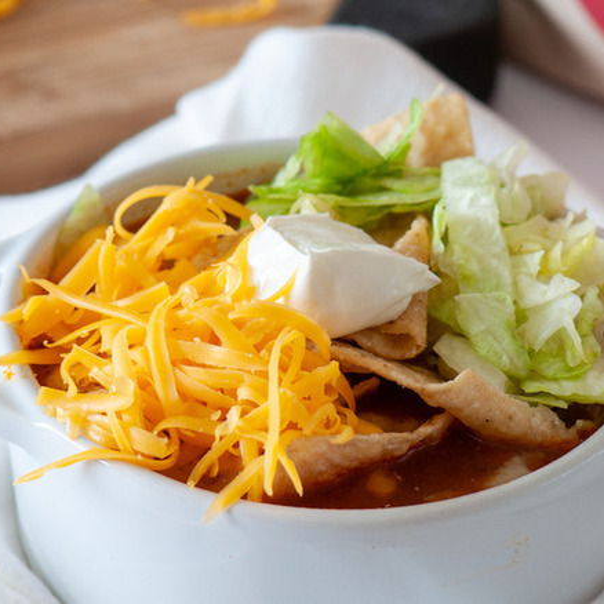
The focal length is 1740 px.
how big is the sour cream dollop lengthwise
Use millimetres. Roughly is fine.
approx. 35 millimeters
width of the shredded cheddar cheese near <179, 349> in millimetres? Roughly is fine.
approx. 63 millimeters
